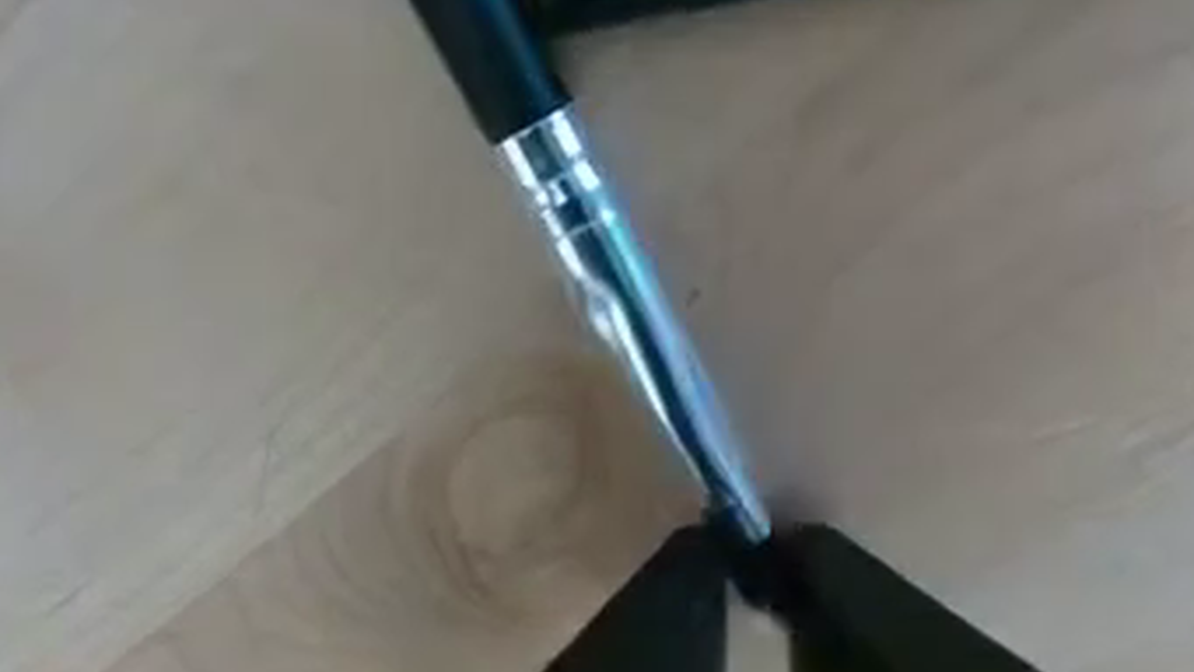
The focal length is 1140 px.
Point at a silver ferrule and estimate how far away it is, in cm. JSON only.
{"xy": [618, 295], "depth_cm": 8.7}
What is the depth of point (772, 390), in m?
0.089
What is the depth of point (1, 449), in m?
0.098
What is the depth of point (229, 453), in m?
0.096
